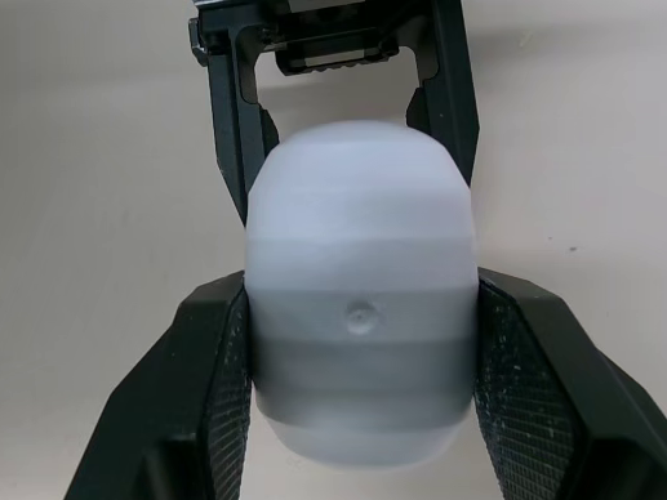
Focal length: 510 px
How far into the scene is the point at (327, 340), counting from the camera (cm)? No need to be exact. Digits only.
8
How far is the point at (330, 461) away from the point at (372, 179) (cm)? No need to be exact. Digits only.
5
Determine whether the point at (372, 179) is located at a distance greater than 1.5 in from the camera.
Yes.
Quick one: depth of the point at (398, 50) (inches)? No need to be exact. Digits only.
6
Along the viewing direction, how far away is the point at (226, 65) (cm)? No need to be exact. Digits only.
13
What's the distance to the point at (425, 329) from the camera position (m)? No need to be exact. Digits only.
0.08
